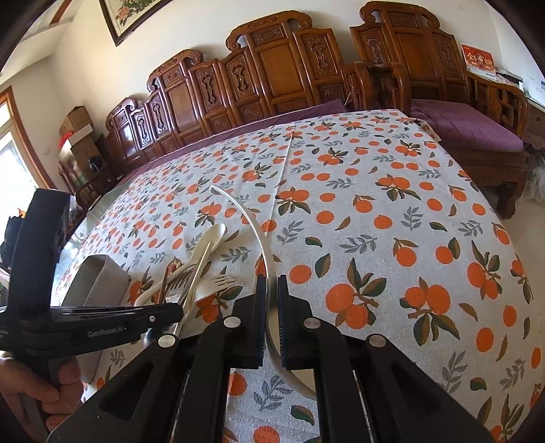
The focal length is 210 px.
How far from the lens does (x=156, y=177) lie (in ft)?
2.004

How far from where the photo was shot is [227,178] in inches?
15.47

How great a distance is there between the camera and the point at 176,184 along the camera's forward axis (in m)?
0.481

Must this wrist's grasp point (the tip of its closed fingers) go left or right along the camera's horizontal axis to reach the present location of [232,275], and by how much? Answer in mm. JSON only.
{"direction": "left", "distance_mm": 43}

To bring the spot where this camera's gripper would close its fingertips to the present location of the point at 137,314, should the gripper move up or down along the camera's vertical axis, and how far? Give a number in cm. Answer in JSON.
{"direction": "down", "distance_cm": 2.6}

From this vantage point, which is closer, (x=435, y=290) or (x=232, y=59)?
(x=435, y=290)

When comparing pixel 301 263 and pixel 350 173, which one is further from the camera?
pixel 350 173

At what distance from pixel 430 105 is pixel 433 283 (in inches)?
38.99

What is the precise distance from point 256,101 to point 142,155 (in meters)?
1.094

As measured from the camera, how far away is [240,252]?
0.240m

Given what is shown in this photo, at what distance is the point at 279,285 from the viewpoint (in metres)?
0.109

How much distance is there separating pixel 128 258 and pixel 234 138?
44.9cm

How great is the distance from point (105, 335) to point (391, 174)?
0.345 meters

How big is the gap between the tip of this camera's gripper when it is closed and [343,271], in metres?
0.083

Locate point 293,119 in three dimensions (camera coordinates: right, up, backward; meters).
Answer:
(0.104, 0.516, -0.885)

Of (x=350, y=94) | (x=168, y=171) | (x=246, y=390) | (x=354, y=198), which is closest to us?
(x=246, y=390)

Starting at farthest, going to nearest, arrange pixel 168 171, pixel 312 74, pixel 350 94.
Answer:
pixel 312 74
pixel 350 94
pixel 168 171

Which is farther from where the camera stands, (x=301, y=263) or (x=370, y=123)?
(x=370, y=123)

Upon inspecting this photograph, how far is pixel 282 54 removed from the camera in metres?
0.861

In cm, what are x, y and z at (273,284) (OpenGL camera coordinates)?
(0.1, -3.2, -12.2)

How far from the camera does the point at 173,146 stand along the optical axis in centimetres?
135.6

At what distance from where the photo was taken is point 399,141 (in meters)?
0.307

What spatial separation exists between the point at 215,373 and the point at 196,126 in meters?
1.480

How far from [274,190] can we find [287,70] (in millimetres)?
1026

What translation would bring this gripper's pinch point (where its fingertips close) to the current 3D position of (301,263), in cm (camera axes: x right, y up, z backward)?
(2.9, 0.4, -7.4)

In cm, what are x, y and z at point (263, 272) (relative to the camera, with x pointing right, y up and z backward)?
(-0.8, -4.2, -20.9)

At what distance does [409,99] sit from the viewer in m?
0.444
